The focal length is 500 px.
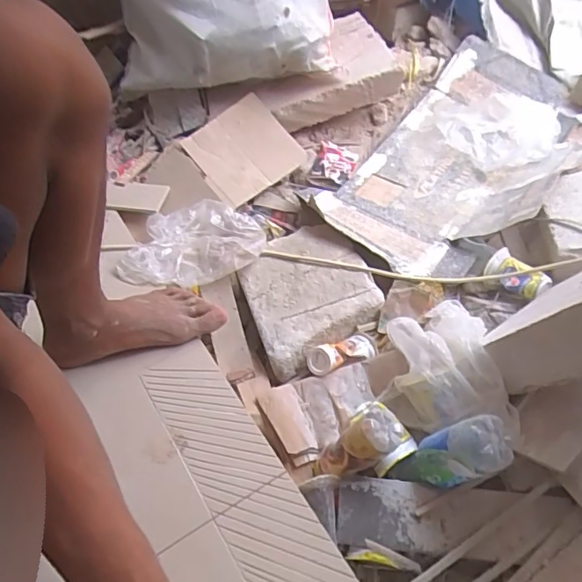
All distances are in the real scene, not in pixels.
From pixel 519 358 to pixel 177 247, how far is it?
1.853 ft

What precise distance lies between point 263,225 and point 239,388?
1.096 feet

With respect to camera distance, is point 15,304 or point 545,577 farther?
point 545,577

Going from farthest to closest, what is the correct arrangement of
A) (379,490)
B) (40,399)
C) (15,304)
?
(379,490) > (15,304) > (40,399)

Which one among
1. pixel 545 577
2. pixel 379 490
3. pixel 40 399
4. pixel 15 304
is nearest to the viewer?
pixel 40 399

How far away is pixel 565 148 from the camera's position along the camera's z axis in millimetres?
1006

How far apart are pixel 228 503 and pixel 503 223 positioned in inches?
23.15

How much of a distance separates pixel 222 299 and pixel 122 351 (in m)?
0.187

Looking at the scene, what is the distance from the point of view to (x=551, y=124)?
0.997 meters

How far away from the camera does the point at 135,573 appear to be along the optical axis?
0.375 metres

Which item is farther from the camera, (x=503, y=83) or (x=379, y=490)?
(x=503, y=83)

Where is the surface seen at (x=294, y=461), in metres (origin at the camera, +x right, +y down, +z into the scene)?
(0.004, 0.223, 0.653)

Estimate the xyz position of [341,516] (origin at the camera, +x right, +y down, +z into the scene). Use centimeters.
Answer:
(6.2, 27.5, 60.6)

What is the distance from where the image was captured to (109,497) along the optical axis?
1.266 feet

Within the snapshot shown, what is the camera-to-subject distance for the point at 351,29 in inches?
40.86

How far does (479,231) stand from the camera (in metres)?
0.838

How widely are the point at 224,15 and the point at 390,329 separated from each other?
0.662 m

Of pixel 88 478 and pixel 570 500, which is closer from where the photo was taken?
pixel 88 478

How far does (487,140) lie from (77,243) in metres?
0.857

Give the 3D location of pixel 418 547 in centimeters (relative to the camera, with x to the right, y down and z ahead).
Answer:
(14.8, 29.9, 58.0)

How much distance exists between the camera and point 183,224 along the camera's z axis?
2.967ft

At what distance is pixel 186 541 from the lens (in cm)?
55.4

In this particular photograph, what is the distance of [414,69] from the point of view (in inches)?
44.29
